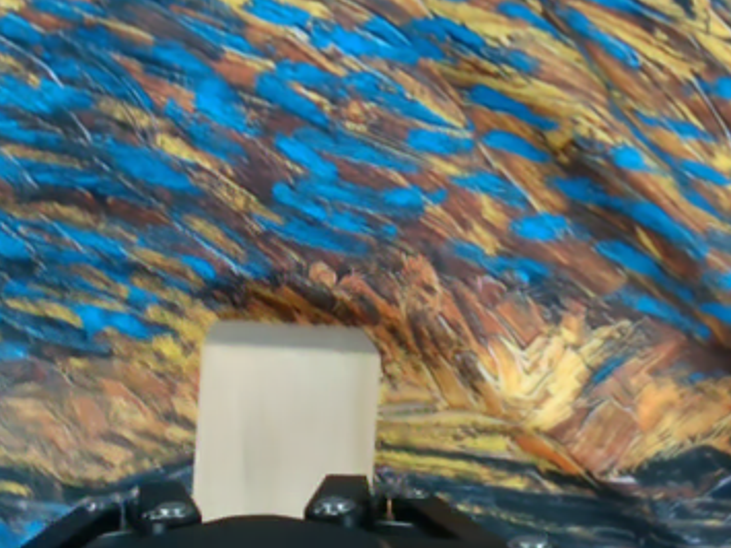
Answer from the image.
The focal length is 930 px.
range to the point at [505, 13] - 0.337 m
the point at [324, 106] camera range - 0.353 m
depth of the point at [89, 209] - 0.345 m
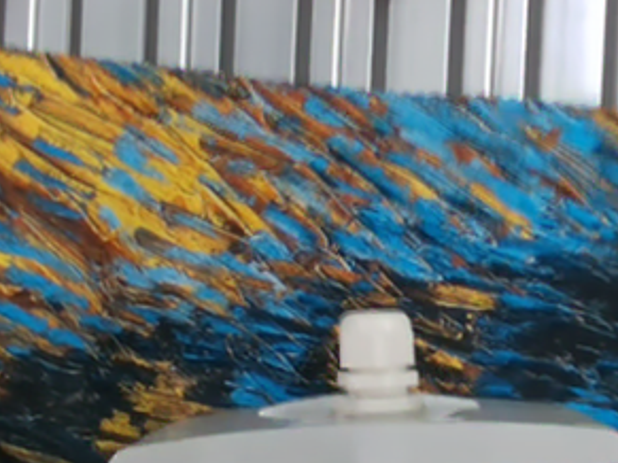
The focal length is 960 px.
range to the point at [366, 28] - 0.511 m
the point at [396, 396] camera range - 0.332 m
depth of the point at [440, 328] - 0.499 m
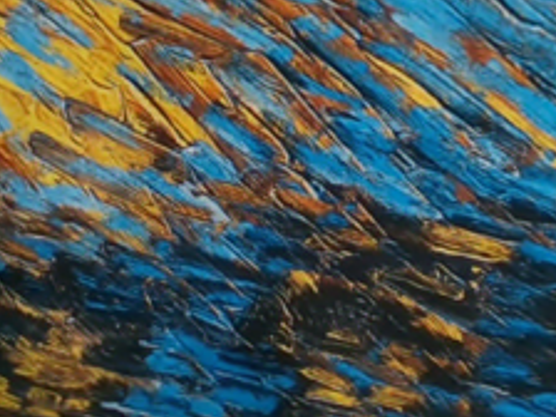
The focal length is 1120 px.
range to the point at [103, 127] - 0.440 m
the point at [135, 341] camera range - 0.443 m
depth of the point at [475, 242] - 0.434 m
